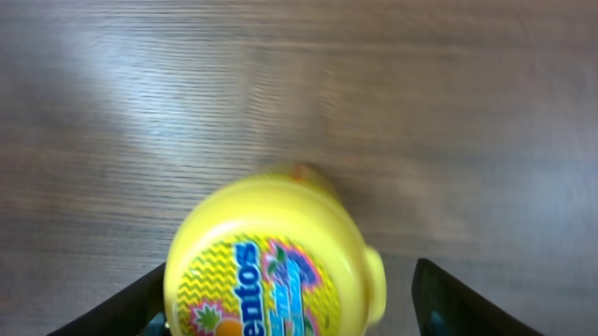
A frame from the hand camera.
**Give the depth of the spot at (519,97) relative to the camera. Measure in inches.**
6 inches

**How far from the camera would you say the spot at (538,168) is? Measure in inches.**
6 inches

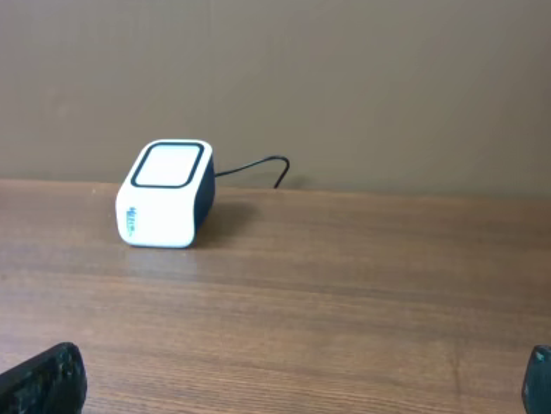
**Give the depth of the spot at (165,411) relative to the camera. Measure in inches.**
13 inches

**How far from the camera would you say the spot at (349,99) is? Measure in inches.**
23 inches

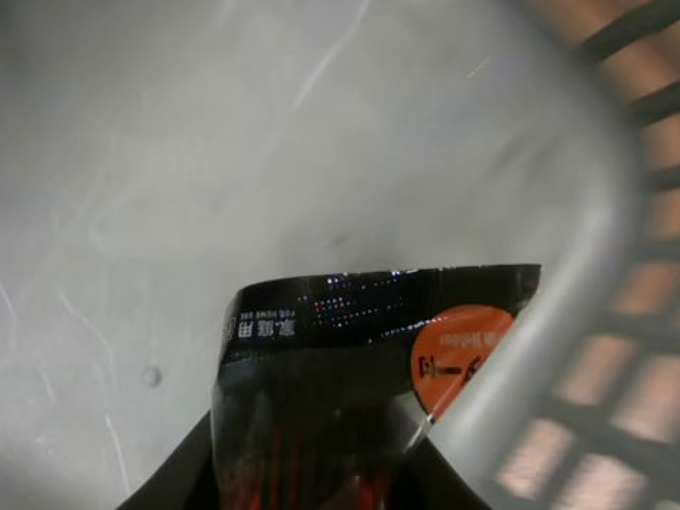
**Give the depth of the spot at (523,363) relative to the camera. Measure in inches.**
7 inches

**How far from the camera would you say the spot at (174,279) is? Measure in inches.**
6 inches

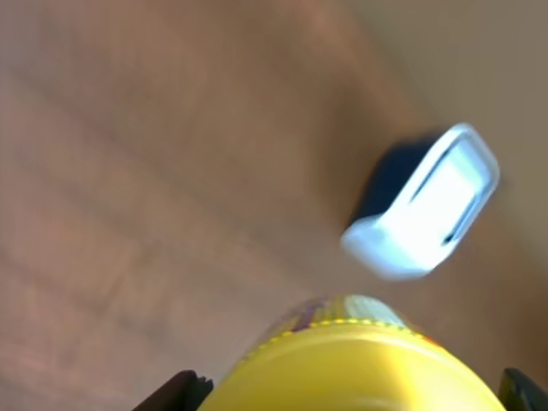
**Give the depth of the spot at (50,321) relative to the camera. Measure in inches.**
12 inches

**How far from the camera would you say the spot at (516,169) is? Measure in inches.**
22 inches

